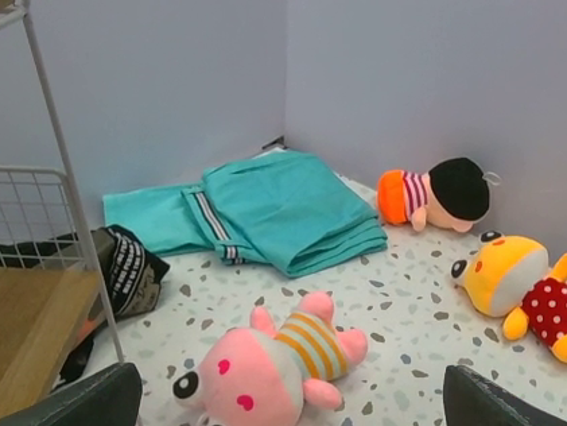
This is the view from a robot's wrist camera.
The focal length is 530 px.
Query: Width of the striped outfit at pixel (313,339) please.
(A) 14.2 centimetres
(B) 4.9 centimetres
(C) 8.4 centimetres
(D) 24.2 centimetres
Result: C
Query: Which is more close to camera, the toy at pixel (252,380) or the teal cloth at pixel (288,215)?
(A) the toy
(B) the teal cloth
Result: A
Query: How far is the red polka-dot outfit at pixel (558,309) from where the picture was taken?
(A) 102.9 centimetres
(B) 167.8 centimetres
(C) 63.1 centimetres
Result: C
